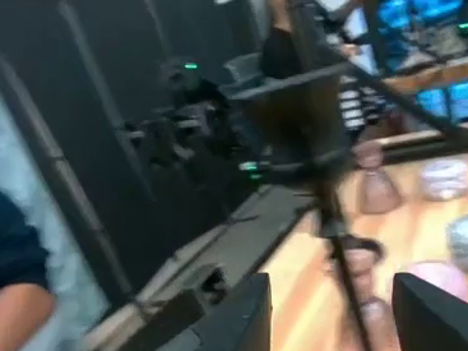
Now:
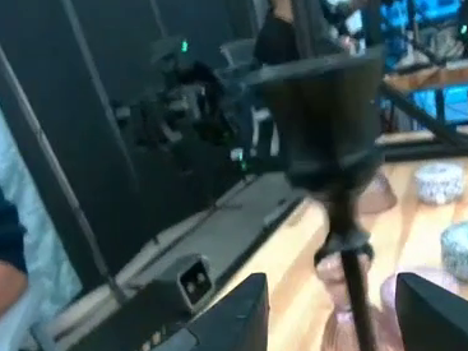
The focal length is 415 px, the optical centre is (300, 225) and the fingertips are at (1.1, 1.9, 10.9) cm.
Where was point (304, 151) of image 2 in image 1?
[284, 155]
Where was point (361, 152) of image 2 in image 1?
[333, 152]
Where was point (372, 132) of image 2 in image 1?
[339, 133]
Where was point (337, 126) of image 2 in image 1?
[308, 132]
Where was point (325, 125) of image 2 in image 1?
[303, 132]
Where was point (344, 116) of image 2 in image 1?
[314, 122]
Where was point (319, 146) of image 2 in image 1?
[296, 149]
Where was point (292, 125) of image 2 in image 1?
[274, 134]
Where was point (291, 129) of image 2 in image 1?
[274, 137]
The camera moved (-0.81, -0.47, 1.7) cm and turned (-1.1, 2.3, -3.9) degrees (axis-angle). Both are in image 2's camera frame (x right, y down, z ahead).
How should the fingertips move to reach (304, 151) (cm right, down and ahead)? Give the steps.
Match in image 1: (284, 155)
Lens distortion: small
Corrected for the turn = (284, 155) rotated by (1.1, -2.3, 3.9) degrees = (272, 145)
Shift in x = 272 - 304 = -32 px
Pixels from centre = 272 - 300 = -28 px
Depth = (focal length · move right - pixels from centre · move ahead) / shift = (415 · (-0.81) - (-28) · 1.7) / (-32) = (-336.15 - (-47.6)) / (-32) = -288.55 / (-32) = 9.0 cm
Right of the camera = (x - centre x) · depth / focal length = (304 - 300) · 9.0 / 415 = 0.1 cm
Down from the camera = (y - centre y) · depth / focal length = (151 - 225) · 9.0 / 415 = -1.6 cm
From the fingertips = (right, down, depth) - fingertips = (0.1, -1.6, 9.0) - (1.1, 1.9, 10.9) = (-1.0, -3.5, -1.9) cm
Between the fingers? no
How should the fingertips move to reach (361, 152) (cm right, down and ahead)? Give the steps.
Match in image 1: (333, 152)
Lens distortion: small
Corrected for the turn = (333, 152) rotated by (1.1, -2.3, 3.9) degrees = (322, 146)
Shift in x = 322 - 361 = -39 px
Pixels from centre = 322 - 300 = 22 px
Depth = (focal length · move right - pixels from centre · move ahead) / shift = (415 · (-0.81) - 22 · 1.7) / (-39) = (-336.15 - 37.4) / (-39) = -373.55 / (-39) = 9.6 cm
Right of the camera = (x - centre x) · depth / focal length = (361 - 300) · 9.6 / 415 = 1.4 cm
Down from the camera = (y - centre y) · depth / focal length = (152 - 225) · 9.6 / 415 = -1.7 cm
From the fingertips = (right, down, depth) - fingertips = (1.4, -1.7, 9.6) - (1.1, 1.9, 10.9) = (0.3, -3.6, -1.3) cm
Between the fingers? no
